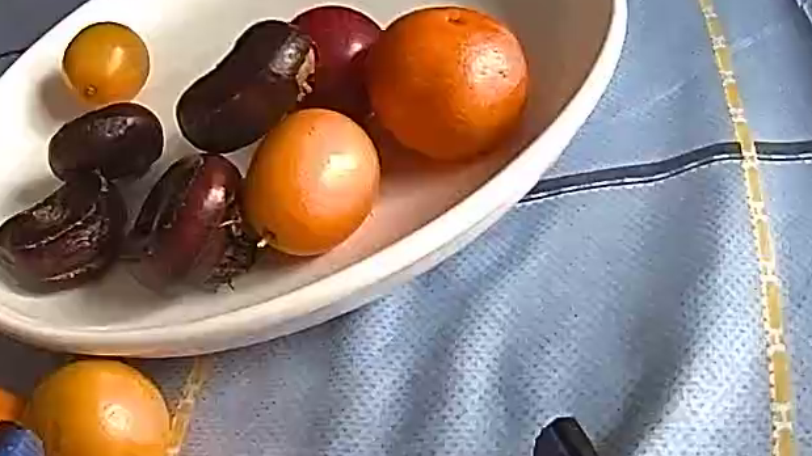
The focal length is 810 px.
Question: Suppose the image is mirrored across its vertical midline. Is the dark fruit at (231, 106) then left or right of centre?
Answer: Right

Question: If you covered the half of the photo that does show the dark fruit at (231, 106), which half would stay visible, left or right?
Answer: Right

